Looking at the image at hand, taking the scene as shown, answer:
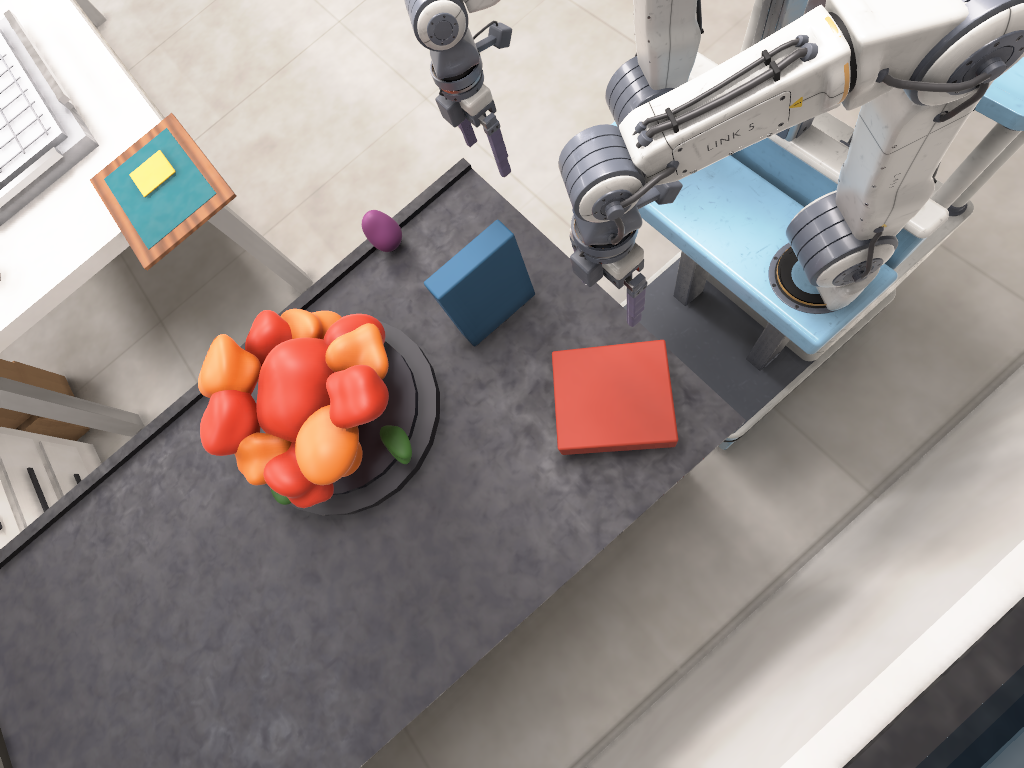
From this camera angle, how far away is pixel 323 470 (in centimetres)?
89.2

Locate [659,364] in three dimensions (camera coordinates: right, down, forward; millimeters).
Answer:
(279, -37, 998)

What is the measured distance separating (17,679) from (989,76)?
1839mm

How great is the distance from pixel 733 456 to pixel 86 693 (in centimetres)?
178.4

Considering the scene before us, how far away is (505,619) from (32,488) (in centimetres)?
188.6

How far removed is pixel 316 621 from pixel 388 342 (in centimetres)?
58.9

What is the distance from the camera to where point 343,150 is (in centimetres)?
248.1

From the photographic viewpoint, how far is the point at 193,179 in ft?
5.092

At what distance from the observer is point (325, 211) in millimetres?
2395

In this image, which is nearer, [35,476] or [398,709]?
[398,709]

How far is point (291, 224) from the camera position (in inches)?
95.04

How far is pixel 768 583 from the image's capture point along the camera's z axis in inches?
63.33

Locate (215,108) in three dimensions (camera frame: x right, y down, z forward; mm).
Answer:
(-1544, -1434, 2750)

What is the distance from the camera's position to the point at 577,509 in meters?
1.010

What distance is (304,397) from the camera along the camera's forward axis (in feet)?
3.080

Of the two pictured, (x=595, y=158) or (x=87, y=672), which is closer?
(x=595, y=158)

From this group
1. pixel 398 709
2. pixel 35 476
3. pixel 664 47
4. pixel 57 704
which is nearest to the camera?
pixel 664 47

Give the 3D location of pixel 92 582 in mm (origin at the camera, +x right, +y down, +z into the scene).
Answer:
(-936, 443, 1179)

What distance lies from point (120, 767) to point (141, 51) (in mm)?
3576

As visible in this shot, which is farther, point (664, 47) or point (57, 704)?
point (57, 704)

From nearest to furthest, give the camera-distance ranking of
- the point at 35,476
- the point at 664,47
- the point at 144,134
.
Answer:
the point at 664,47 < the point at 144,134 < the point at 35,476

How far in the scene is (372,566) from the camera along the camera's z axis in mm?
1060

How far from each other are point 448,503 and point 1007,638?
912mm
